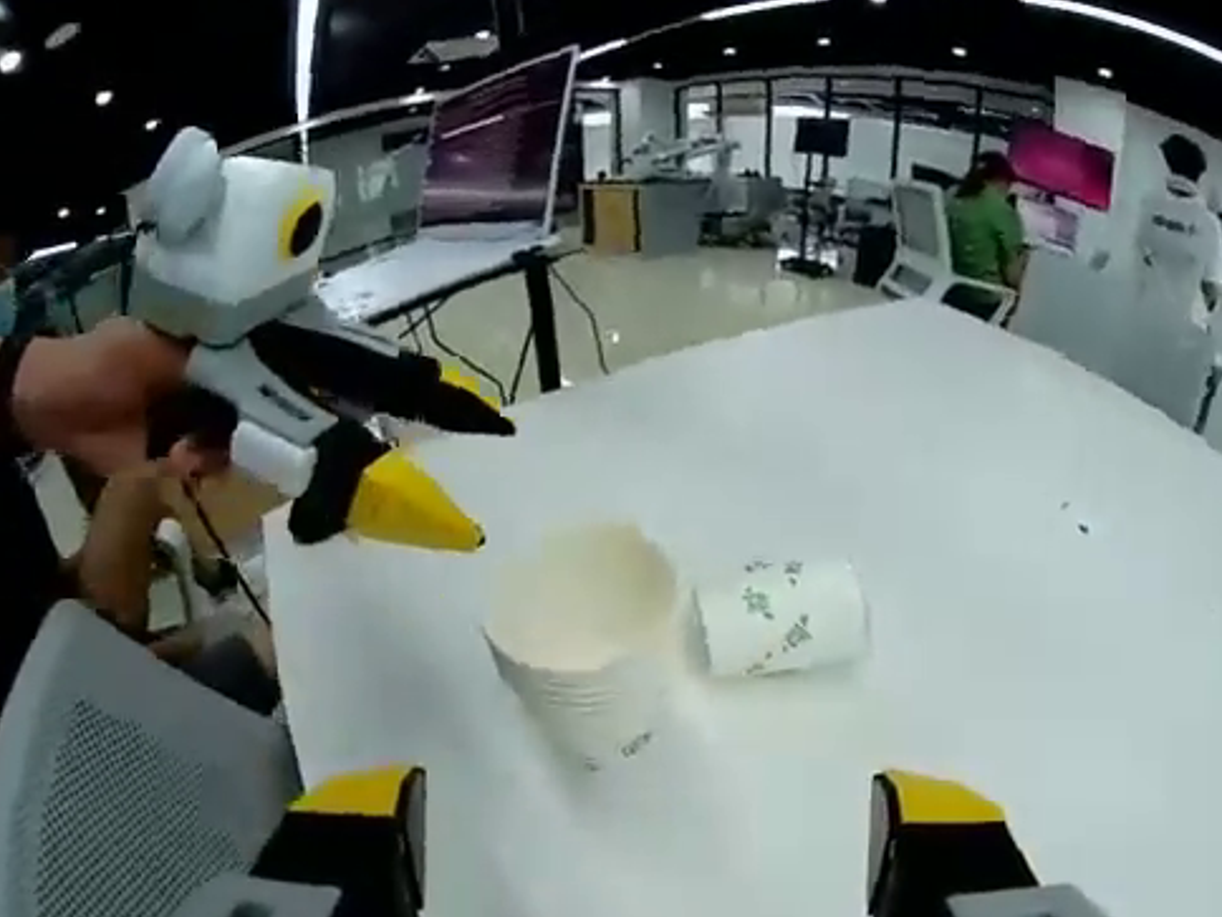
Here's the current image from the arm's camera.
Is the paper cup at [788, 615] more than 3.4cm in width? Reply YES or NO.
YES
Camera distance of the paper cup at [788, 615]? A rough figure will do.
25cm
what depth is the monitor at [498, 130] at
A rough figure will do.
52cm
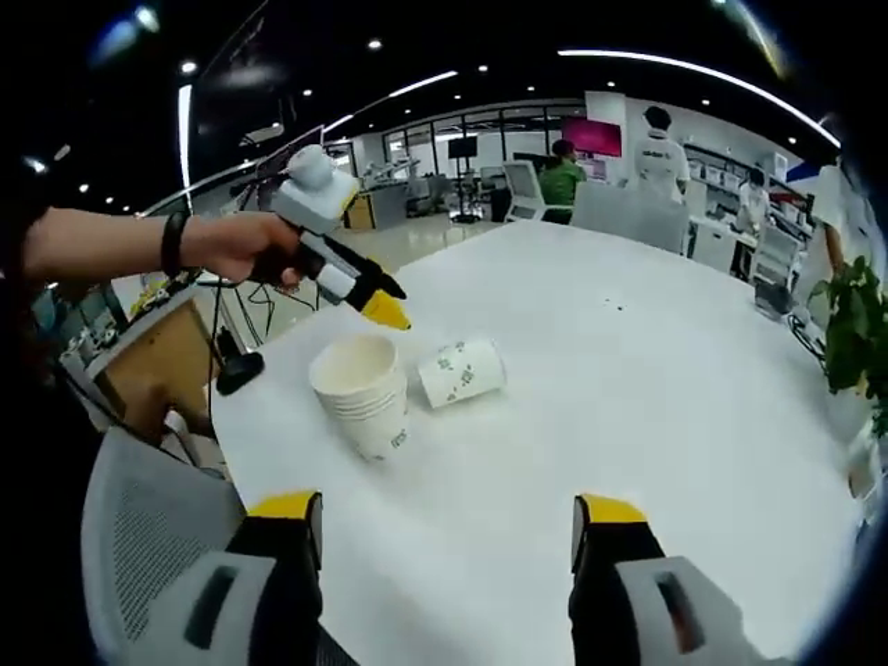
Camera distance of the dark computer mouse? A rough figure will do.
40cm
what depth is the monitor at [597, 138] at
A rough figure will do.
185cm
